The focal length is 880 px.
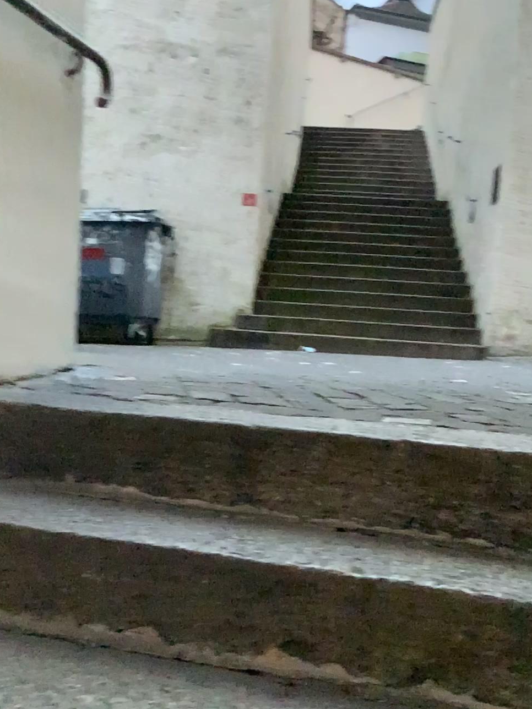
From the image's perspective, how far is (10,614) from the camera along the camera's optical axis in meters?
1.41

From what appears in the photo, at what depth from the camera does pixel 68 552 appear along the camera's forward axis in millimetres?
1390

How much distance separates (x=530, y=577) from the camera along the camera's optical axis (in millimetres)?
1318

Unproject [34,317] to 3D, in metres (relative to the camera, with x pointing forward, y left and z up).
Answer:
(2.38, 0.63, 0.10)

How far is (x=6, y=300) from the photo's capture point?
7.24ft

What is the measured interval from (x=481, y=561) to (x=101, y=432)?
741 millimetres

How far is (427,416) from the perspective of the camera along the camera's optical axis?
186 centimetres

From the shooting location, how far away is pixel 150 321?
2762 millimetres

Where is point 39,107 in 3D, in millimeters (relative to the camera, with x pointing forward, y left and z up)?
(2391, 613, 668)

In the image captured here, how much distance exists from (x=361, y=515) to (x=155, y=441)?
41 centimetres

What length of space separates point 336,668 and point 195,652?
22 cm

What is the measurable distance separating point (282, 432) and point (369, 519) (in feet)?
0.73

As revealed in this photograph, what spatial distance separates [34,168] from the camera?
2.37 meters

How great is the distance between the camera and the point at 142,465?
1.67 m

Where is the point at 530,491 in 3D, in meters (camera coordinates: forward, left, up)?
(1.48, -0.45, -0.23)

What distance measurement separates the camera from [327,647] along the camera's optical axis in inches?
50.5
